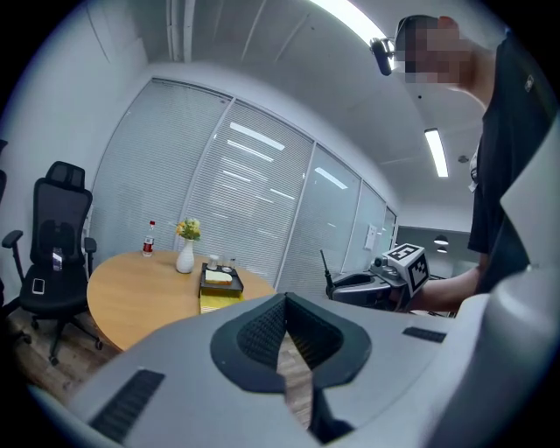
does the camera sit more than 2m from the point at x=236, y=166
no
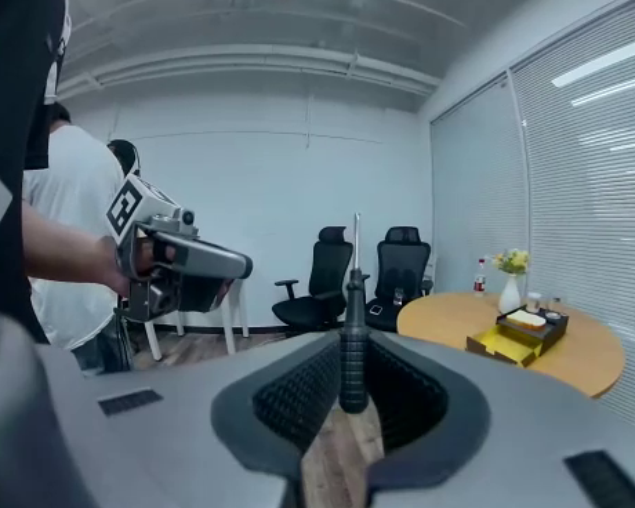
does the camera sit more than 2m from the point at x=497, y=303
no
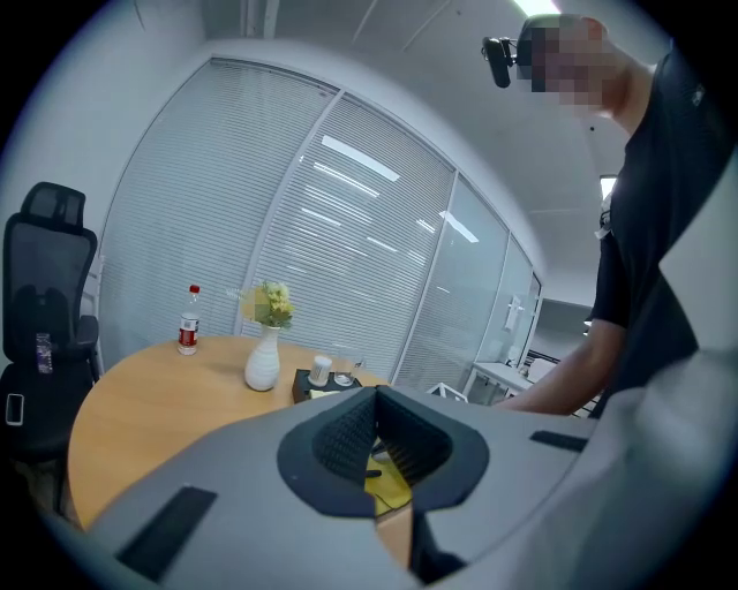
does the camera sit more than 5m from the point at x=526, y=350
no
